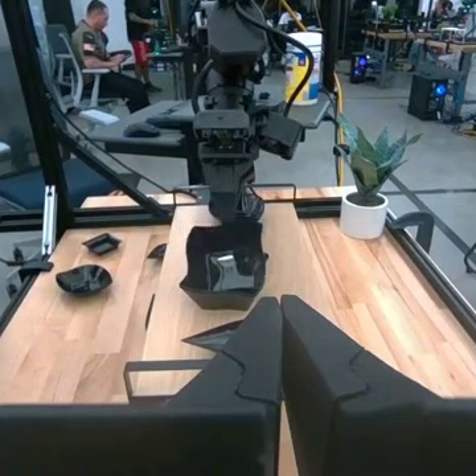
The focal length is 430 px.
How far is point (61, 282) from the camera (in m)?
0.747
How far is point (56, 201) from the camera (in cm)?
91.8
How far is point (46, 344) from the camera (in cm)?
64.4
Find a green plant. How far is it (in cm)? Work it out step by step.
Pixel: (373, 160)
Endpoints: (360, 205), (377, 137)
Size in pixels = sqrt((377 - 360)^2 + (205 - 137)^2) = 70 px
Real size: about 14.5 cm
Distance from the camera = focal length * real size / size in pixels = 430 * 14.5 / 70 = 89.1 cm
